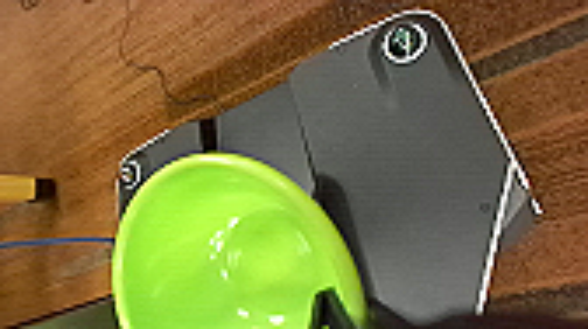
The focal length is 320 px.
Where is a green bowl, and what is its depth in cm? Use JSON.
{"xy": [232, 250], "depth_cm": 16.6}
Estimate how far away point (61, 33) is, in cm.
122.2
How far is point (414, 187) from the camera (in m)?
0.393
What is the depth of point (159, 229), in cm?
15.1
